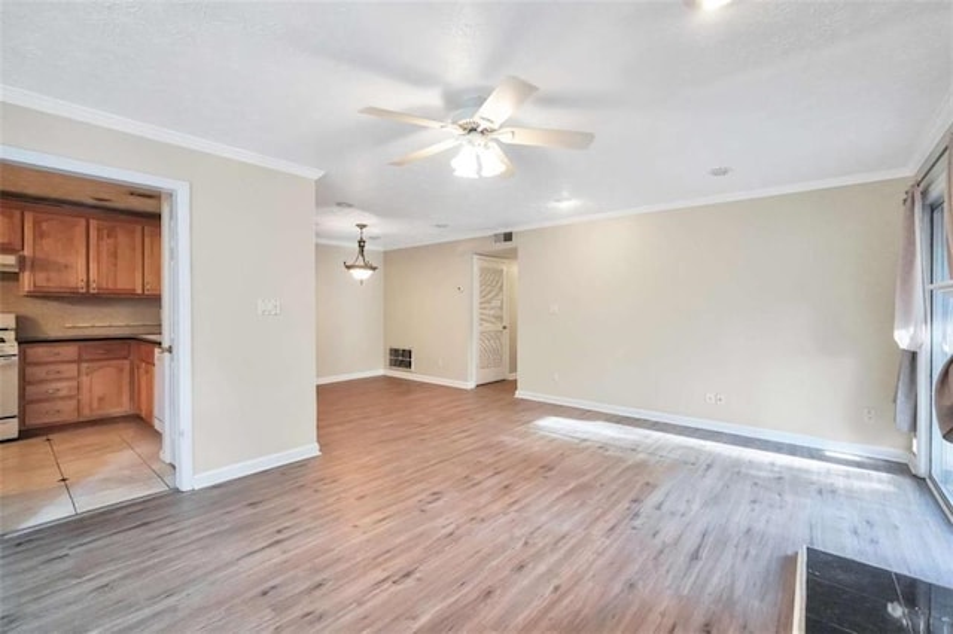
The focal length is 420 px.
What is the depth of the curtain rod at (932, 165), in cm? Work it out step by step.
Endpoints: (947, 147), (915, 181)
True size ≈ 34.0 cm
Size in pixels = √((947 − 915)² + (181 − 147)²) = 47 px
Distance from the camera = focal length × true size / size in pixels = 420 × 34.0 / 47 = 303.8 cm
